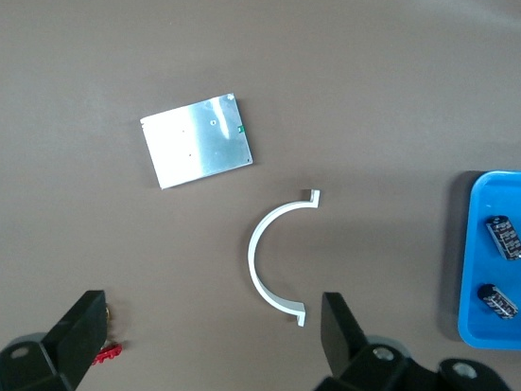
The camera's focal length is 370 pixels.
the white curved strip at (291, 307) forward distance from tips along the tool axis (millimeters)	358
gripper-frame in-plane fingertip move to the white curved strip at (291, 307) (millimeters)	right: 90, down: 165
